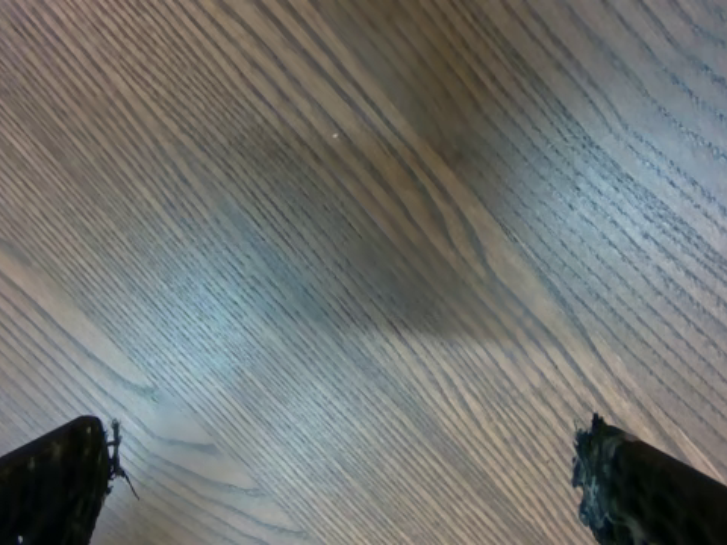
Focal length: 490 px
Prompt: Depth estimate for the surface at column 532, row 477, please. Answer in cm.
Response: Around 20.8 centimeters.

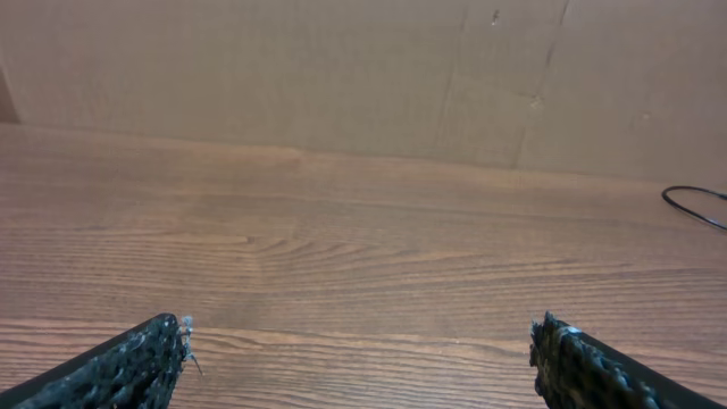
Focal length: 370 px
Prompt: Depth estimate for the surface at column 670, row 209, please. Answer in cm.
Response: Around 56.7 centimeters.

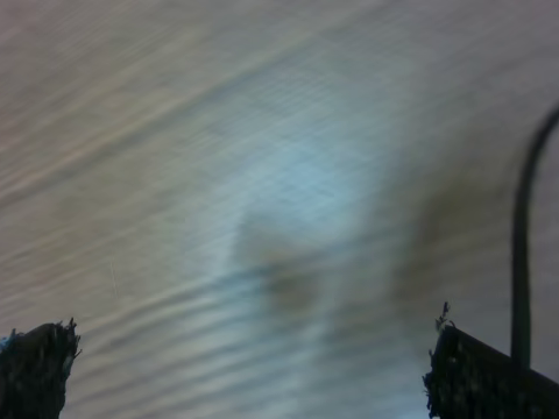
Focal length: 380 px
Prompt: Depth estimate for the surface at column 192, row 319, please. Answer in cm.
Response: Around 18.3 centimeters.

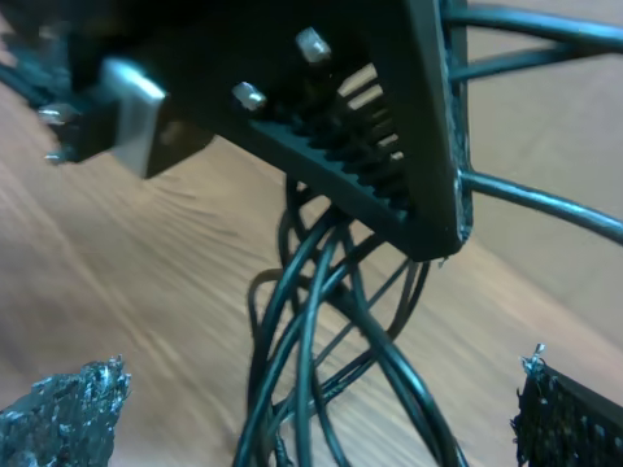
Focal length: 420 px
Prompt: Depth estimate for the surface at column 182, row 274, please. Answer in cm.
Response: Around 35.9 centimeters.

